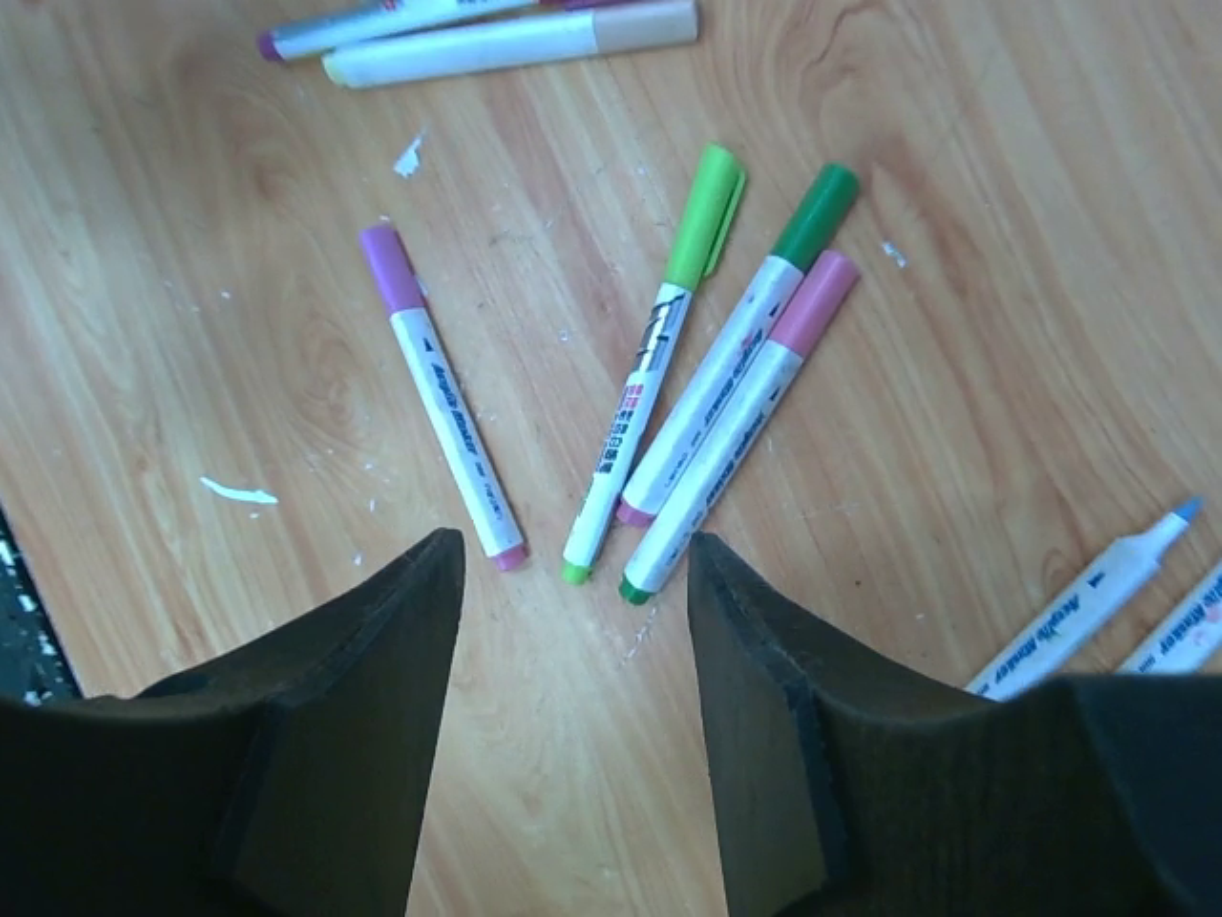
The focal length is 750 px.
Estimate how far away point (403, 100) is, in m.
0.25
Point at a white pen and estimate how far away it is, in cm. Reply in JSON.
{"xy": [1089, 602], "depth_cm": 20.5}
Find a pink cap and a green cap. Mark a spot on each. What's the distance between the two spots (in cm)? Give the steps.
Pink cap: at (833, 276), depth ≈ 21.4 cm
Green cap: at (718, 182), depth ≈ 21.8 cm
Gap in the image plane ≈ 4.3 cm
Depth gap = 21.8 − 21.4 = 0.4 cm
Distance = √(gap in the image plane² + depth gap²) = √(4.3² + 0.4²) = 4.3 cm
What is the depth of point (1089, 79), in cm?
20.1
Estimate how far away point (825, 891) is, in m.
0.07
